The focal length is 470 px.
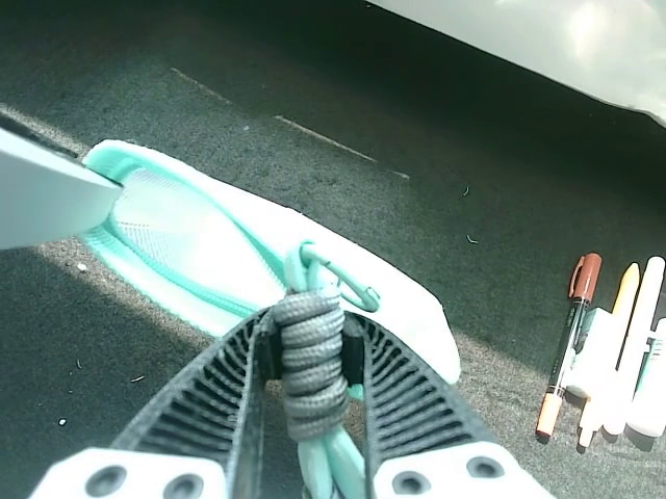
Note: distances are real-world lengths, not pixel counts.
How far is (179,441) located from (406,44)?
0.421 m

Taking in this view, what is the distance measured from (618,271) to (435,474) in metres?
0.338

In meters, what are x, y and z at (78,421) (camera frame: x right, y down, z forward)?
(-0.145, 0.104, 0.276)

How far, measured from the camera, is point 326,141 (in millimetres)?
379

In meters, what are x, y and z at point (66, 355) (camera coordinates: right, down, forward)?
(-0.161, 0.069, 0.292)

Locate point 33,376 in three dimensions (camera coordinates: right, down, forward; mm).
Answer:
(-177, 80, 285)

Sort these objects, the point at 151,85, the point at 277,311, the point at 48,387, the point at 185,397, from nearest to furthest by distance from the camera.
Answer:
the point at 185,397 < the point at 277,311 < the point at 48,387 < the point at 151,85

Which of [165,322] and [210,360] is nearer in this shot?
[210,360]

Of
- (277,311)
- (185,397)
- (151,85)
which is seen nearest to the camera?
(185,397)

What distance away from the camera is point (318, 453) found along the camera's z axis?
0.388ft

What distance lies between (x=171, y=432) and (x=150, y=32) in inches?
16.38

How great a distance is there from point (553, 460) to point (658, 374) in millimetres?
98

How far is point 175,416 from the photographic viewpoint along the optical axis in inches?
3.37

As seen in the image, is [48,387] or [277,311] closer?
[277,311]

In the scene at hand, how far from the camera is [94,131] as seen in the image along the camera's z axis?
0.363 m

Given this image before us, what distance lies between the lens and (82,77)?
0.386 meters

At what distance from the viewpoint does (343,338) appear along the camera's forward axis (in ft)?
0.392

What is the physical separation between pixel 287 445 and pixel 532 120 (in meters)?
0.324

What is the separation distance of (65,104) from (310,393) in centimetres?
35.8

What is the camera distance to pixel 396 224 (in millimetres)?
351

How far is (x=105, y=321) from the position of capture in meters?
0.302

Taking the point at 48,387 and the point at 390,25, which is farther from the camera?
the point at 390,25

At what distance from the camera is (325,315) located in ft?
0.393
